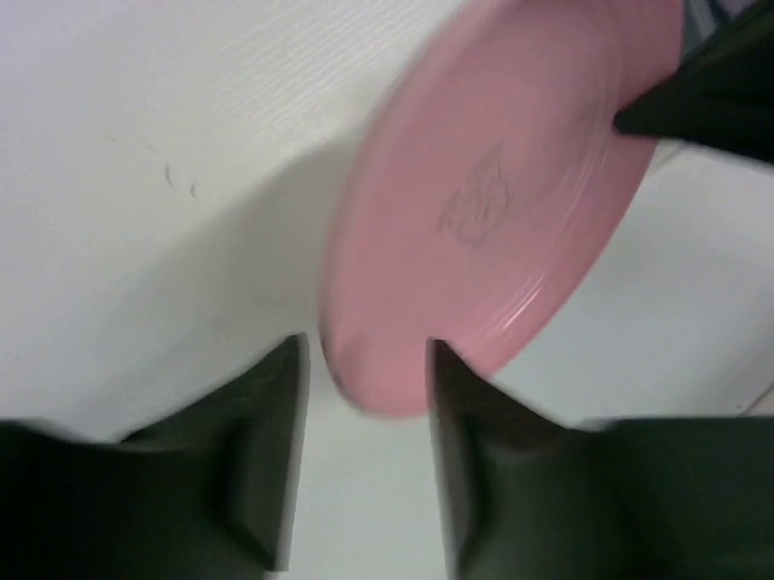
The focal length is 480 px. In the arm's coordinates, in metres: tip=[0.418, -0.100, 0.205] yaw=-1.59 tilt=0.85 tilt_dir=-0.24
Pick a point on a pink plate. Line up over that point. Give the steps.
Pink plate: at (496, 180)
Going straight down, the gripper lands at: (354, 336)
Error right in the image ~ 0.066 m
Error up in the image ~ 0.063 m
Image right, in the arm's axes = (cos(yaw), sin(yaw)) = (cos(-1.59), sin(-1.59)) = (-0.019, -1.000)
Image up, in the arm's axes = (-sin(yaw), cos(yaw)) = (1.000, -0.019)
Move = error right * image right + error up * image up = 0.066 * (-0.019, -1.000) + 0.063 * (1.000, -0.019) = (0.062, -0.067) m
New position = tip + move = (0.418, -0.100) + (0.062, -0.067) = (0.480, -0.167) m
Distance to move = sqrt(0.062**2 + (-0.067)**2) = 0.091 m
Lined up already (within 0.02 m)? 0.091 >= 0.02, so no
